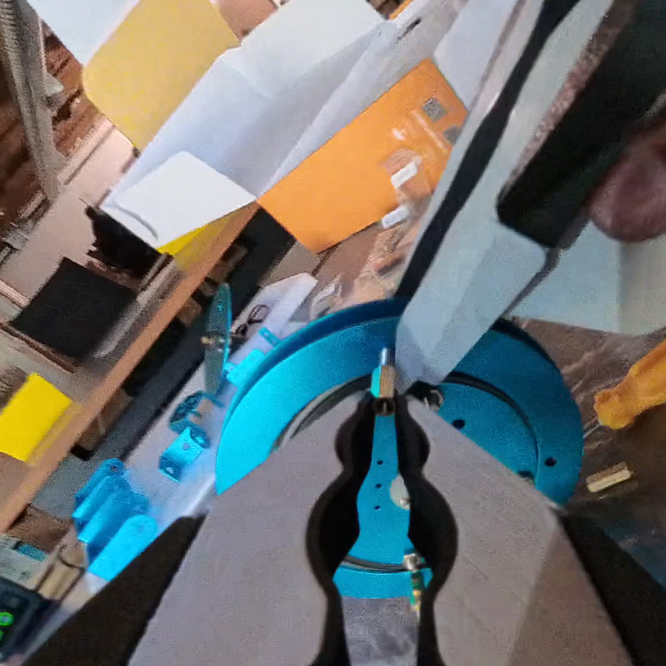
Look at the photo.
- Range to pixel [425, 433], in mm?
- 114 mm.
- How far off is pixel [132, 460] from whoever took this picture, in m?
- 0.72 m.
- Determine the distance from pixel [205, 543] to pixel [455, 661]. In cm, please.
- 4 cm.
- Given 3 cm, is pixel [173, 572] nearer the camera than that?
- Nope.
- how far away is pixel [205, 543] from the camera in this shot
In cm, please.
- 9 cm.
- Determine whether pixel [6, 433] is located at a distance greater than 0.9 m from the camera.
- Yep.
